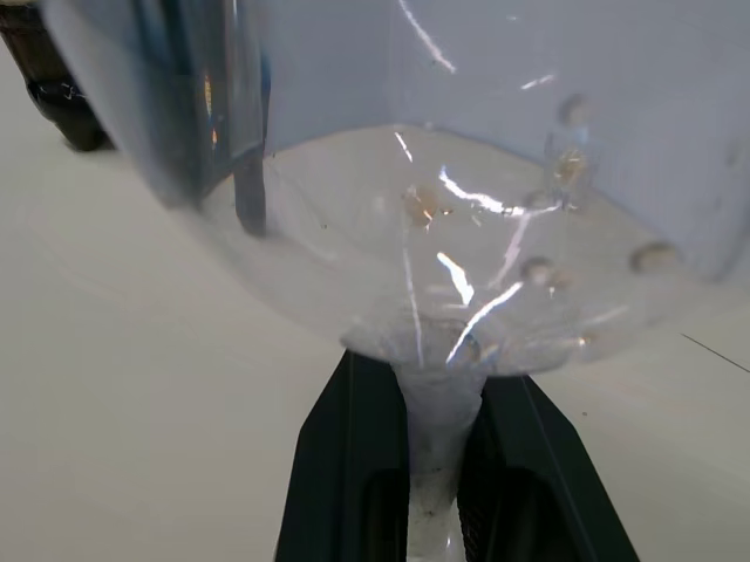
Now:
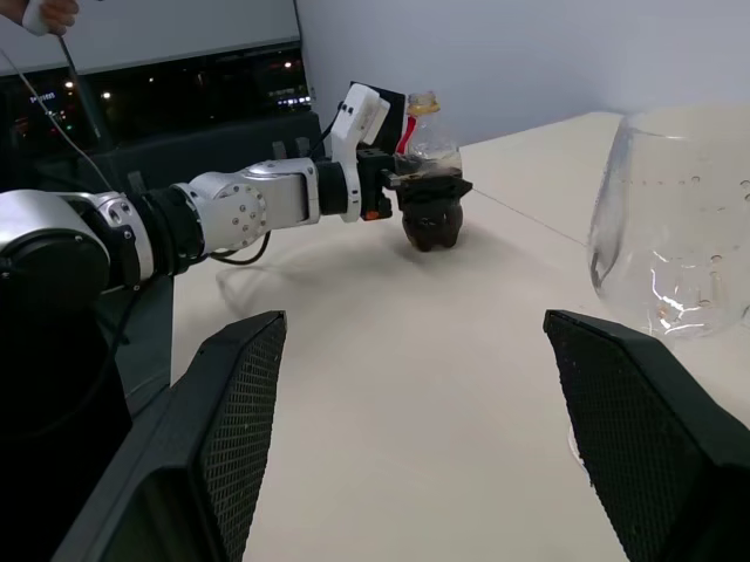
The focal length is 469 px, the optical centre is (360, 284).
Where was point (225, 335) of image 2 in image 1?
on the gripper
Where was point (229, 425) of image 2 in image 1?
on the gripper
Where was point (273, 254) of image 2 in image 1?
out of view
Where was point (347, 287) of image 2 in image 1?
out of view
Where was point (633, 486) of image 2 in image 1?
on the gripper
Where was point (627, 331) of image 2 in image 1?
on the gripper
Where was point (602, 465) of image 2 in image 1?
on the gripper
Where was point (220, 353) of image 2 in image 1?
on the gripper
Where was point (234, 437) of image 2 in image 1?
on the gripper
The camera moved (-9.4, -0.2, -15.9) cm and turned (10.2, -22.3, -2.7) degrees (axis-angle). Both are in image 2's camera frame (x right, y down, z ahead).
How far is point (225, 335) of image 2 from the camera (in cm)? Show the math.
Same point in image 1: it moves with the camera, so can't triangulate
Depth ≈ 8.1 cm
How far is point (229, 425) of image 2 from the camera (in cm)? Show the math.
Same point in image 1: it moves with the camera, so can't triangulate
Depth ≈ 6.7 cm
